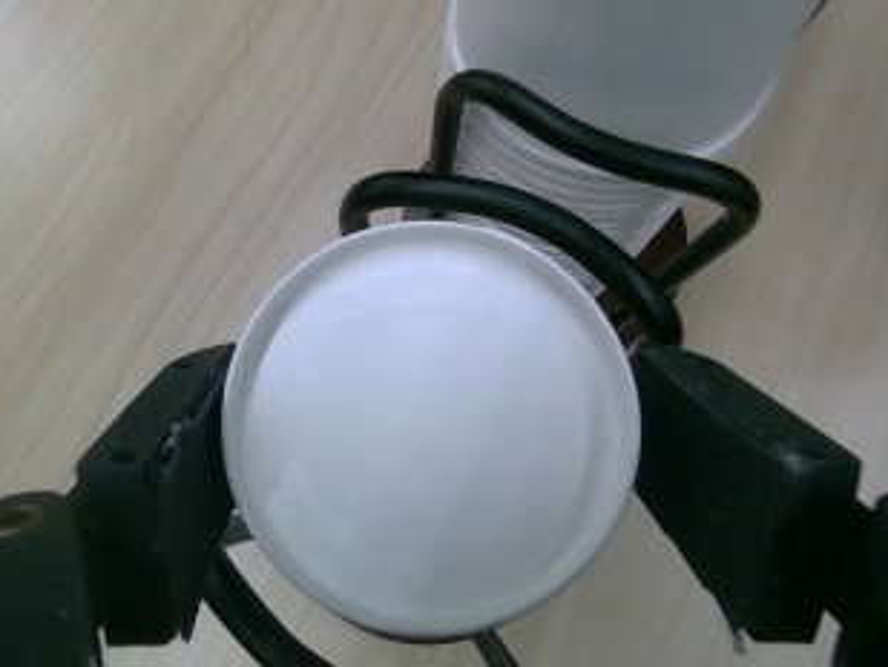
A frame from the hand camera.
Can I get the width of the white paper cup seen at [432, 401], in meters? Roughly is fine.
About 0.05 meters across.
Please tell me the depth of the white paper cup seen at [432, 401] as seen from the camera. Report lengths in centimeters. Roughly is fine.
Its depth is about 8 centimeters.
